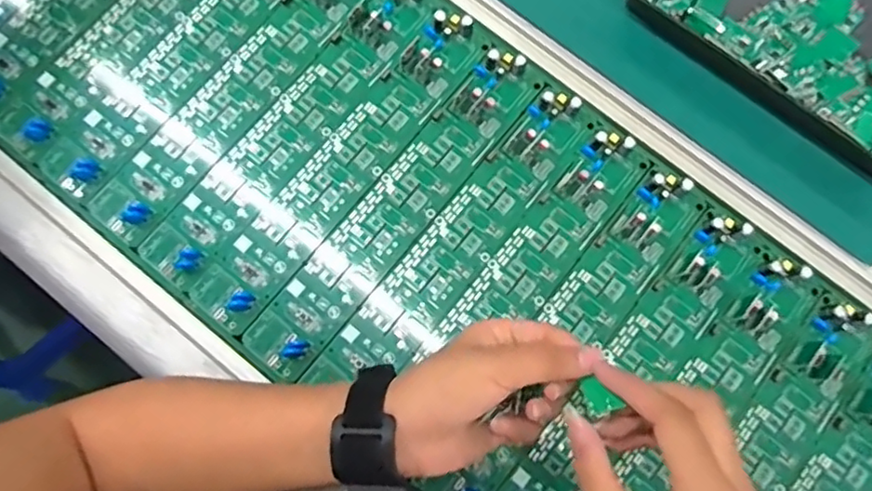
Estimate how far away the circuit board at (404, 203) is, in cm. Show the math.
Opposite edges: (511, 77), (262, 366)
Real size ≈ 26.5 cm
Size in pixels = sqrt((511 - 262)^2 + (366 - 77)^2) = 381 px
Focal length ≈ 620 px
Depth = focal length * real size / size in pixels = 620 * 26.5 / 381 = 43.1 cm
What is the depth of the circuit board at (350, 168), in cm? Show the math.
Opposite edges: (443, 4), (190, 302)
Real size ≈ 27.4 cm
Size in pixels = sqrt((443 - 190)^2 + (302 - 4)^2) = 391 px
Depth = focal length * real size / size in pixels = 620 * 27.4 / 391 = 43.4 cm
